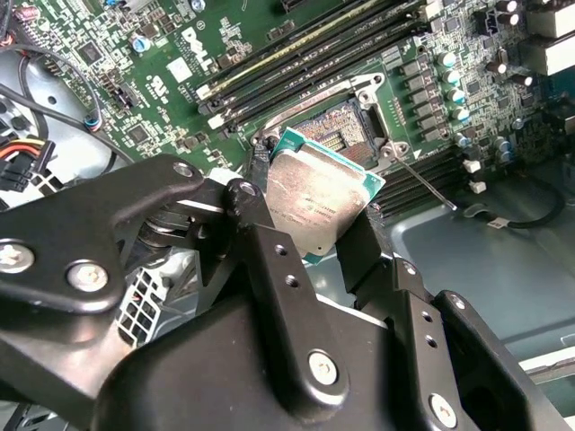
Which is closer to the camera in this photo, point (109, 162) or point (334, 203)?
point (334, 203)

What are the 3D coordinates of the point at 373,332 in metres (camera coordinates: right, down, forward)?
(0.021, 0.029, 0.087)

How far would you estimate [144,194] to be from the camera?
0.292ft

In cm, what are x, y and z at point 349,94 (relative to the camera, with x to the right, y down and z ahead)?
(4.4, -8.2, 24.5)

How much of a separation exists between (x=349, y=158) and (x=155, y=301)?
22.0 centimetres

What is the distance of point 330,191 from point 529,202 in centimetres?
19.2

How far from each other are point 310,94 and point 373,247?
0.148 m

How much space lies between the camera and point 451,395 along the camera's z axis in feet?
0.235

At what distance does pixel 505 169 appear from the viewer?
0.912ft

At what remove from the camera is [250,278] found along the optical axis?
0.086m

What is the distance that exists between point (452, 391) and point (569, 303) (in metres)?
0.172

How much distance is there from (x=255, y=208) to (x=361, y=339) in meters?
0.049

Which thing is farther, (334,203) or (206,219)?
(334,203)

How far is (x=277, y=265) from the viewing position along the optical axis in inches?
3.26

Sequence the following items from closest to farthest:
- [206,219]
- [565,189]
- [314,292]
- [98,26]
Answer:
1. [314,292]
2. [206,219]
3. [98,26]
4. [565,189]

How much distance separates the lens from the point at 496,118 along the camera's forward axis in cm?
25.6

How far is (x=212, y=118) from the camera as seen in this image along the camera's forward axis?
25.1 centimetres

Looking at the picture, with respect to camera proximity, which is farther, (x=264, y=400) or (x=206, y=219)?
(x=206, y=219)

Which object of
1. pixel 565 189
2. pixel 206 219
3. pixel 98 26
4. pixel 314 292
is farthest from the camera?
pixel 565 189

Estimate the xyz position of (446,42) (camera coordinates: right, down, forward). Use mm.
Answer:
(104, -111, 229)

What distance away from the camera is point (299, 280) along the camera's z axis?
82 mm

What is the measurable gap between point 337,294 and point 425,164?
4.79 inches

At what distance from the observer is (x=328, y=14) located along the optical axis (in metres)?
0.219
